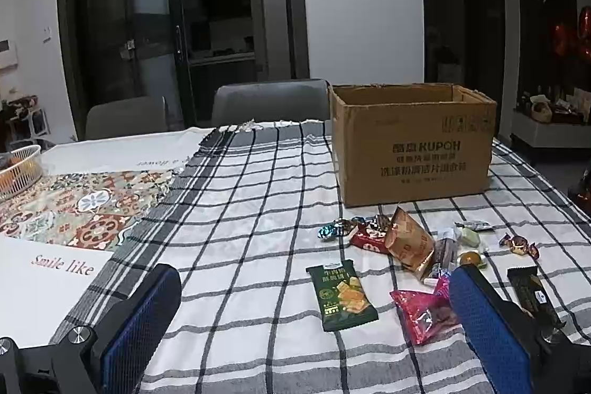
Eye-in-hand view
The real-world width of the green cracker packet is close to 0.045 metres.
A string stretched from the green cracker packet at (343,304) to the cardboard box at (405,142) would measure 0.236 metres.
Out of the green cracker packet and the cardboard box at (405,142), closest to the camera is the green cracker packet.
